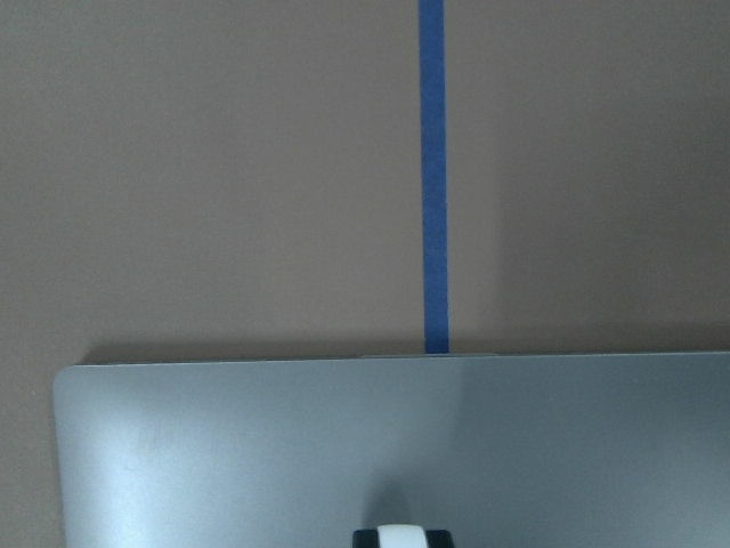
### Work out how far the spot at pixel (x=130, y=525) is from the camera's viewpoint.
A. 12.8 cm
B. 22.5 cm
B.

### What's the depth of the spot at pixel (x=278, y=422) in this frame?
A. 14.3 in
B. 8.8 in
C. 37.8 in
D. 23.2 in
B.

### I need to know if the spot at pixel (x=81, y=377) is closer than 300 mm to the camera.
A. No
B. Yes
B.

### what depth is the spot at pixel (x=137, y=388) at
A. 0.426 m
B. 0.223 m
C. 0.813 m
B.

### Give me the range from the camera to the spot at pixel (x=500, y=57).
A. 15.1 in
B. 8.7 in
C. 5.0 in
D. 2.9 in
B.

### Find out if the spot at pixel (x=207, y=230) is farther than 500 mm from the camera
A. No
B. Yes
A.

